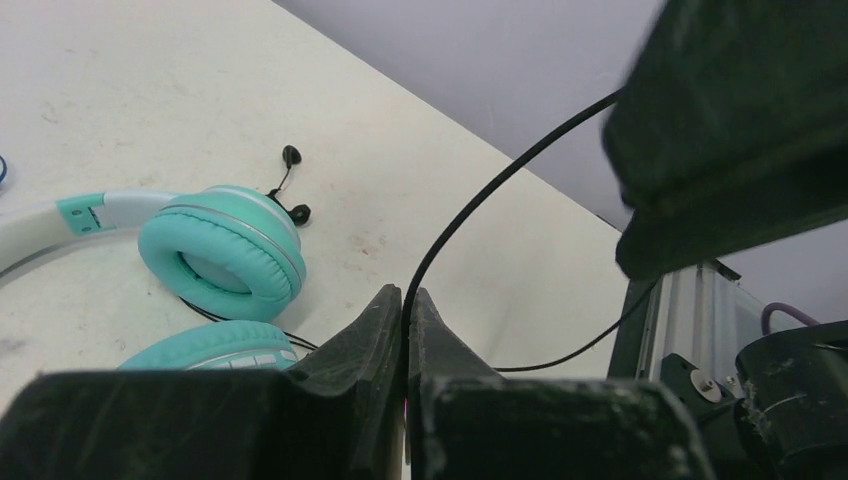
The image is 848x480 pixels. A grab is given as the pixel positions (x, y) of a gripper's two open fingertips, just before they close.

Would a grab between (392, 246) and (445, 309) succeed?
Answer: Yes

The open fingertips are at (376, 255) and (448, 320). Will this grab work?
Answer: Yes

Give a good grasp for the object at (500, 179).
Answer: [[405, 234], [458, 284]]

